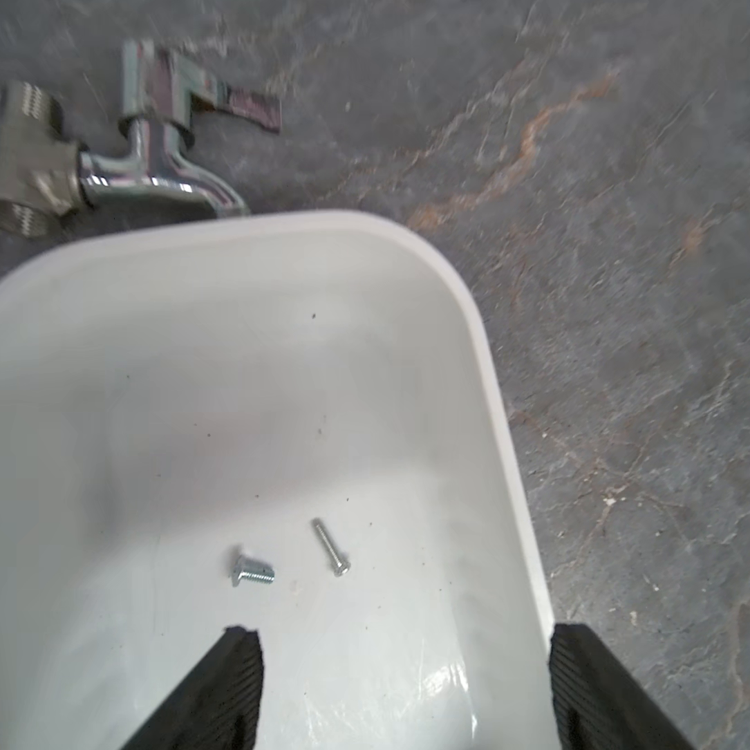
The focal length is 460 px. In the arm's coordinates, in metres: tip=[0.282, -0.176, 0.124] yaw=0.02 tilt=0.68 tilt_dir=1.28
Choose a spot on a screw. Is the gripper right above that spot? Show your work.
Screw: pixel (321, 531)
Spot straight below the gripper: (340, 565)
Gap right in the picture ≈ -0.009 m
Gap up in the picture ≈ 0.012 m
Picture right, in the arm's axes = (cos(yaw), sin(yaw)) = (cos(0.02), sin(0.02)) = (1.000, 0.020)
Picture up, in the arm's axes = (-sin(yaw), cos(yaw)) = (-0.020, 1.000)
Move = gap right * picture right + gap up * picture up = -0.009 * (1.000, 0.020) + 0.012 * (-0.020, 1.000) = (-0.009, 0.012) m
New position = tip + move = (0.282, -0.176) + (-0.009, 0.012) = (0.273, -0.164) m
Length of the move = sqrt((-0.009)^2 + 0.012^2) = 0.015 m
Lined up (within 0.02 m)? 0.015 < 0.02, so yes
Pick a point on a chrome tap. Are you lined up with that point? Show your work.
Chrome tap: pixel (49, 180)
Spot straight below the gripper: (340, 565)
Gap right in the picture ≈ -0.115 m
Gap up in the picture ≈ 0.139 m
Picture right, in the arm's axes = (cos(yaw), sin(yaw)) = (cos(0.02), sin(0.02)) = (1.000, 0.020)
Picture up, in the arm's axes = (-sin(yaw), cos(yaw)) = (-0.020, 1.000)
Move = gap right * picture right + gap up * picture up = -0.115 * (1.000, 0.020) + 0.139 * (-0.020, 1.000) = (-0.118, 0.137) m
New position = tip + move = (0.282, -0.176) + (-0.118, 0.137) = (0.164, -0.039) m
Length of the move = sqrt((-0.118)^2 + 0.137^2) = 0.181 m
Lined up (within 0.02 m)? 0.181 >= 0.02, so no
